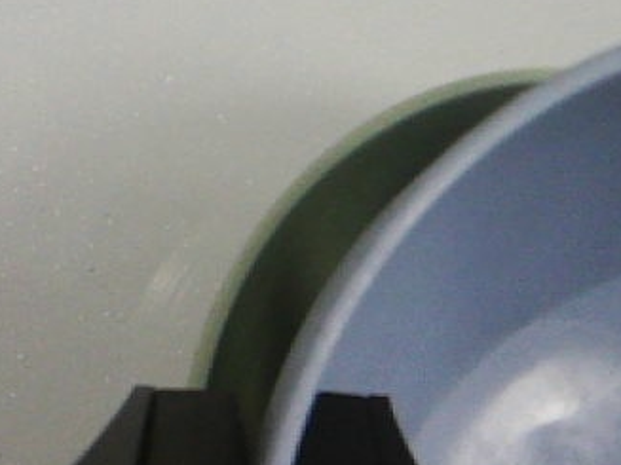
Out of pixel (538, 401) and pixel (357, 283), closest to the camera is pixel (357, 283).
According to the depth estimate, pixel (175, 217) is 196 millimeters from the camera.
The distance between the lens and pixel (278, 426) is 107 millimeters.
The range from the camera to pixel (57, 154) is 191 millimeters.
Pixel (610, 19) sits 231 millimeters from the camera.
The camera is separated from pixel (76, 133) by 192 millimeters.
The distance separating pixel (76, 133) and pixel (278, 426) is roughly 105 millimeters.
